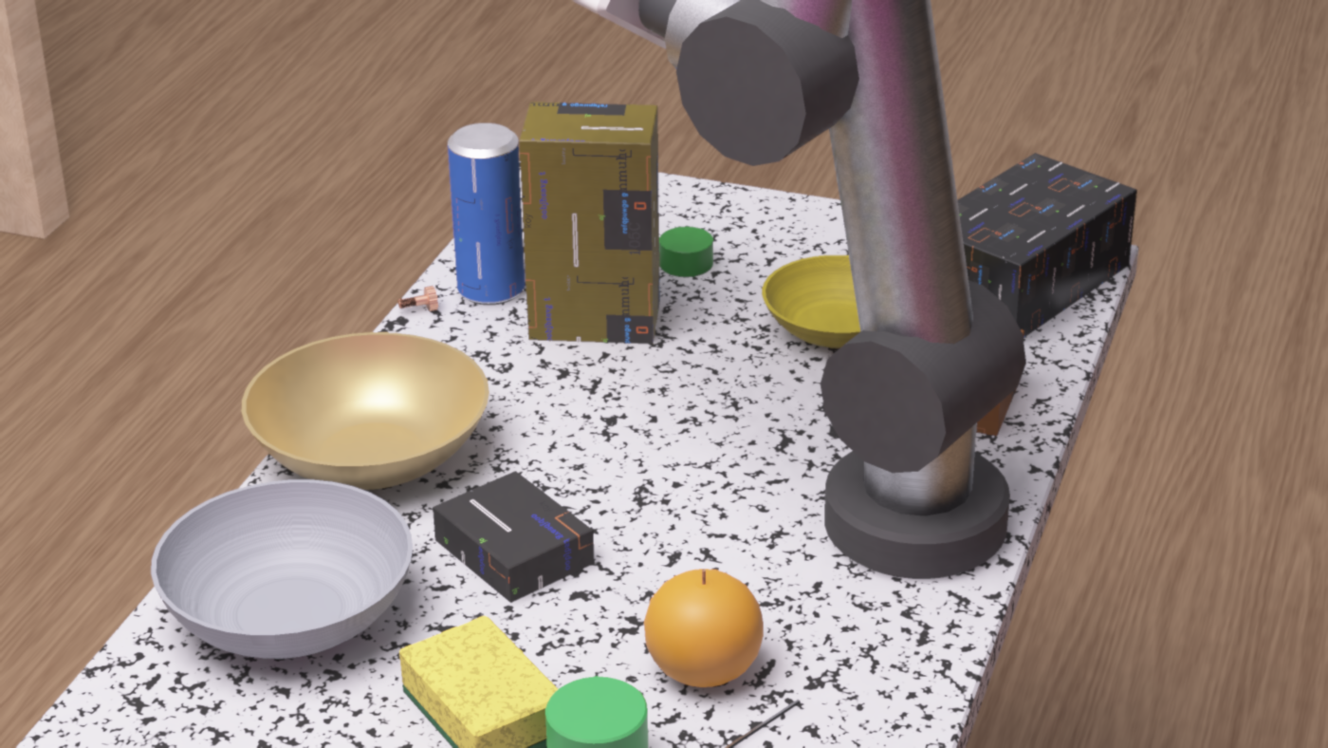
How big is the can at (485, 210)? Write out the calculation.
Actual span ≈ 14.0 cm
Edges: (482, 123), (490, 304)
Apparent span = √((490 − 482)² + (304 − 123)²) = 181 px
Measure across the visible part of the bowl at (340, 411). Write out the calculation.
Actual span ≈ 16.6 cm
Edges: (242, 411), (483, 411)
Apparent span = 483 − 242 = 241 px
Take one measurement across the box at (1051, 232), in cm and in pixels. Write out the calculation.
Actual span ≈ 11.7 cm
Edges: (1008, 169), (1091, 290)
Apparent span = √((1091 − 1008)² + (290 − 169)²) = 147 px
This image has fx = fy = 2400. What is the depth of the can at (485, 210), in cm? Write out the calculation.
Depth = focal length × actual span ÷ apparent span = 2400 × 14.0 ÷ 181 = 185.6 cm
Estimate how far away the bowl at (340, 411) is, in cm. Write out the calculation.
Depth = focal length × actual span ÷ apparent span = 2400 × 16.6 ÷ 241 = 165.3 cm
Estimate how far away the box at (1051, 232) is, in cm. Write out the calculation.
Depth = focal length × actual span ÷ apparent span = 2400 × 11.7 ÷ 147 = 191.0 cm
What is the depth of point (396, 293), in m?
3.210
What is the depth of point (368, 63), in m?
3.825
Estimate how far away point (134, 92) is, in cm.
374.2
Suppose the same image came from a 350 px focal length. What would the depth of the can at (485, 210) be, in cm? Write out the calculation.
Depth = focal length × actual span ÷ apparent span = 350 × 14.0 ÷ 181 = 27.1 cm
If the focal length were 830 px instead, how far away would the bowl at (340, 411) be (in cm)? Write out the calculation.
Depth = focal length × actual span ÷ apparent span = 830 × 16.6 ÷ 241 = 57.2 cm
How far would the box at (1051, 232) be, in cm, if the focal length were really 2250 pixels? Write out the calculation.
Depth = focal length × actual span ÷ apparent span = 2250 × 11.7 ÷ 147 = 179.1 cm
